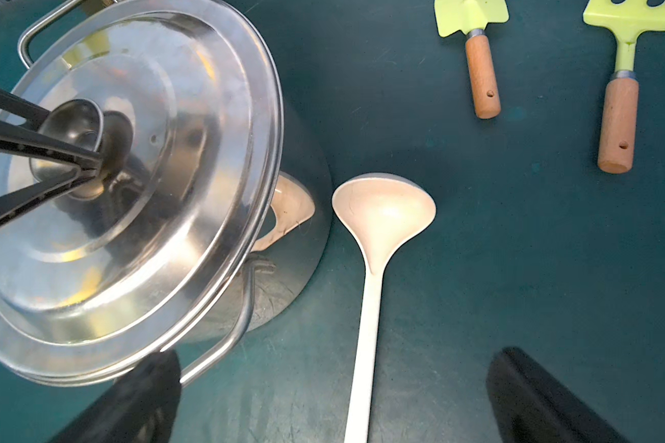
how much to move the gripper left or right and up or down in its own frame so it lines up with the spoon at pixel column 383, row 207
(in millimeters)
Right by 50mm / down by 73mm
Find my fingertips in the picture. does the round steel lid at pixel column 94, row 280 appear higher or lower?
Higher
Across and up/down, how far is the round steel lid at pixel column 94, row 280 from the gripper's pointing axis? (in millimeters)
Left by 136mm / down by 49mm
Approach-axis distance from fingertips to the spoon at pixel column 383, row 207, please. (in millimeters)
Around 210mm
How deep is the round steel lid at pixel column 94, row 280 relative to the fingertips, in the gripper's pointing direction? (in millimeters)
Around 90mm
